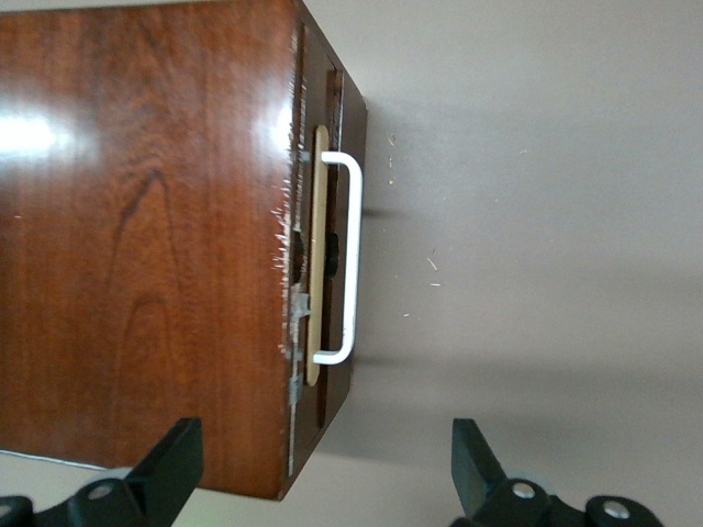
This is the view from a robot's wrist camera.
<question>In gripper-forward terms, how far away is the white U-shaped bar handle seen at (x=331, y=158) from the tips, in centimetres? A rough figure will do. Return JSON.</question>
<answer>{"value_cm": 17}</answer>
